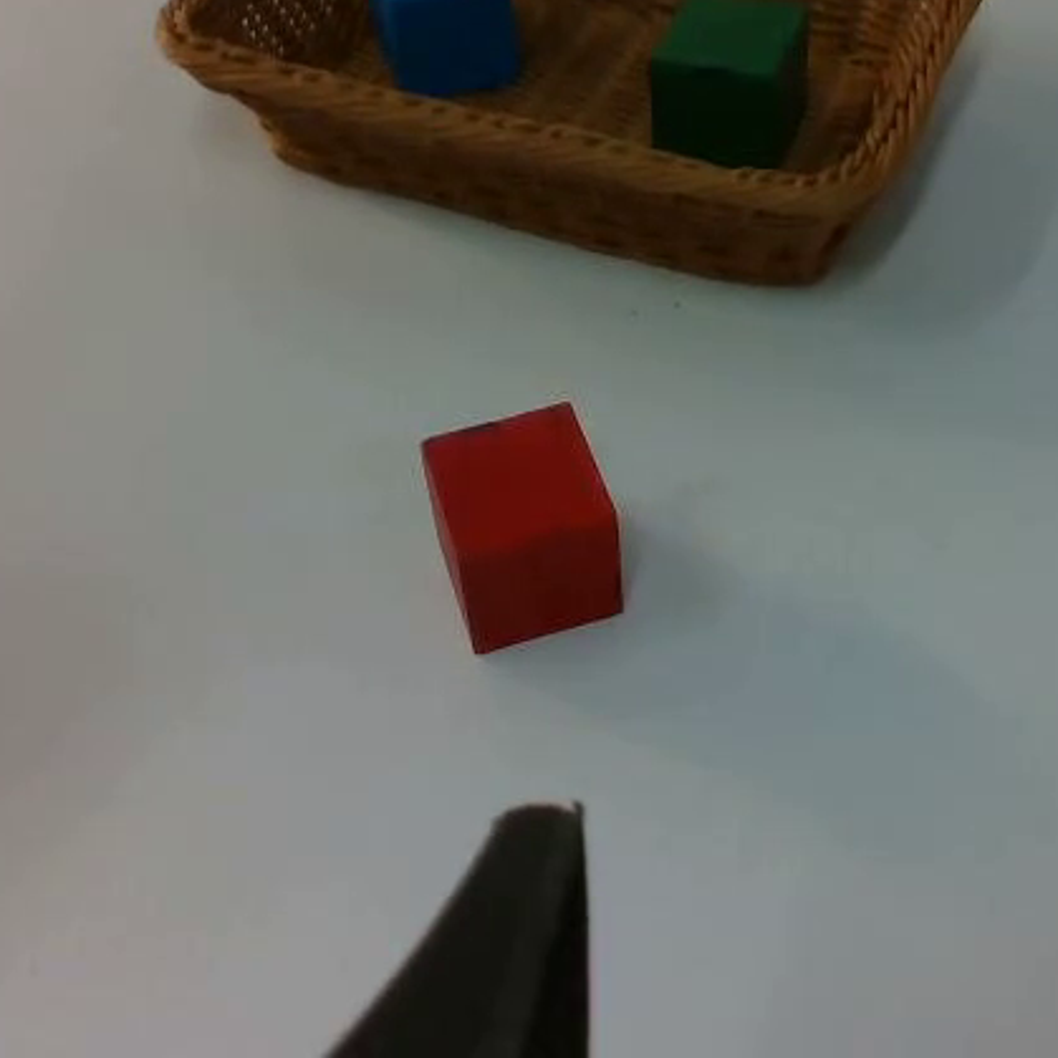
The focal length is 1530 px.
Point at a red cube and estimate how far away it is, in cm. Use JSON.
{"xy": [521, 523], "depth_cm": 44.0}
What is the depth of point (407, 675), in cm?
46.7
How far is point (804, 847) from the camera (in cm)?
42.5
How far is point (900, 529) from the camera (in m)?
0.500
